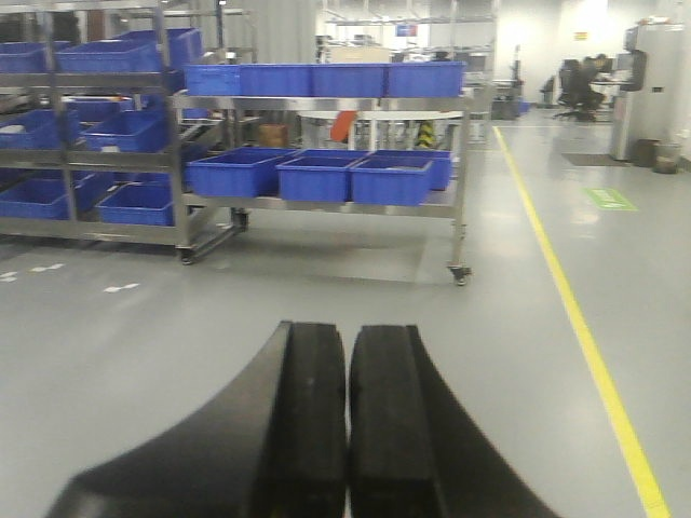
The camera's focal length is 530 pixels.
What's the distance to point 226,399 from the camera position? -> Roughly 0.08 m
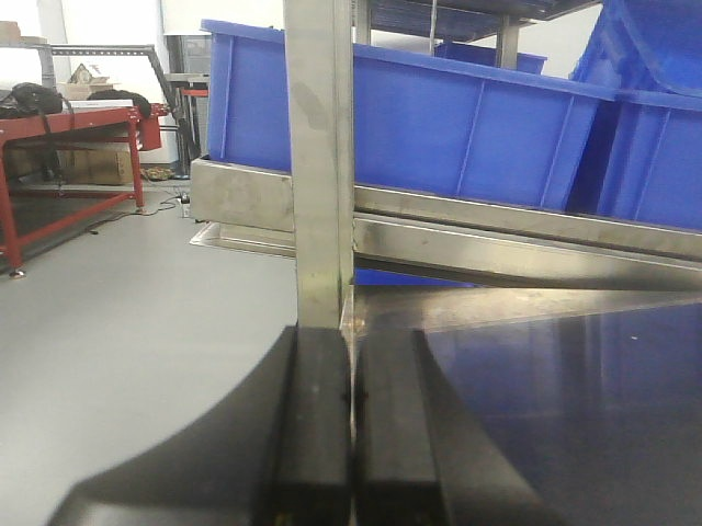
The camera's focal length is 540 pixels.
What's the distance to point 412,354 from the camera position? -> Roughly 0.10 m
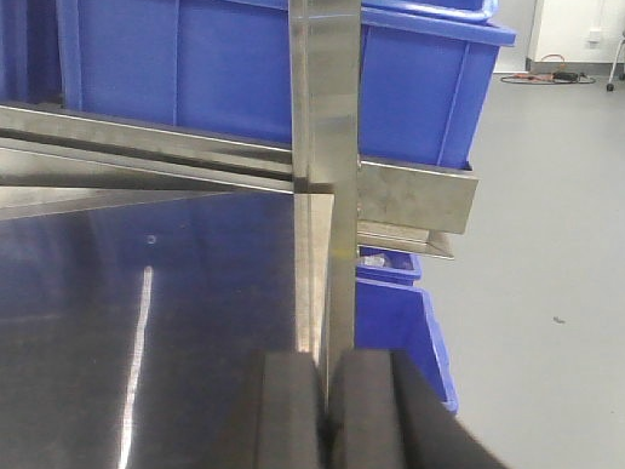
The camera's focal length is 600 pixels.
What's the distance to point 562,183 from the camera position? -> Roughly 2.58 m
